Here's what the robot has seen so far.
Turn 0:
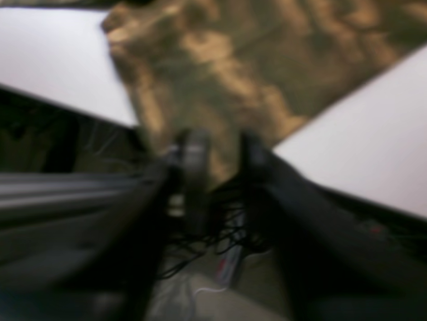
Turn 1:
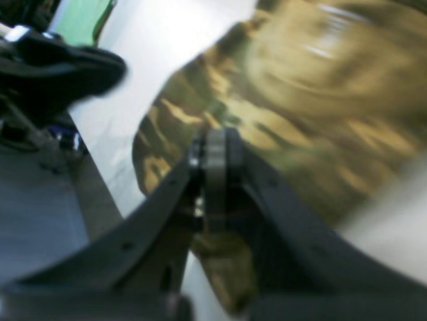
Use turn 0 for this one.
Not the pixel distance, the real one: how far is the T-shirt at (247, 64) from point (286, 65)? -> 2.6 cm.
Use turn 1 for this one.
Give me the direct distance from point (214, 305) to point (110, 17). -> 57.9 cm.
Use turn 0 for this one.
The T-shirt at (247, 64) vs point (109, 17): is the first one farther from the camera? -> No.
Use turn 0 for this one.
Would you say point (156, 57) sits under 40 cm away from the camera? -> Yes.
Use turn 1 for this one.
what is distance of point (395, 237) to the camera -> 14.0 cm.
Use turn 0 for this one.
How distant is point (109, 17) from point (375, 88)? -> 20.7 cm.
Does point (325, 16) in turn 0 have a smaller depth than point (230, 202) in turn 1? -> No.
